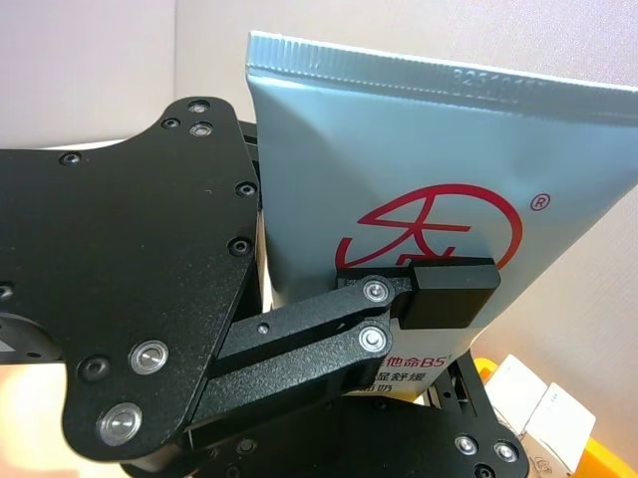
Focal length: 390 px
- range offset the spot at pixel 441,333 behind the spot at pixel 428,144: 3 centimeters.
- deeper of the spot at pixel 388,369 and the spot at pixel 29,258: The spot at pixel 388,369.
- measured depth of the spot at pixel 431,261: 8 centimeters.
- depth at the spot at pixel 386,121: 6 centimeters.
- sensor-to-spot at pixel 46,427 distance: 30 centimeters.
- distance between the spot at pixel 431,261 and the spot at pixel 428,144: 3 centimeters.
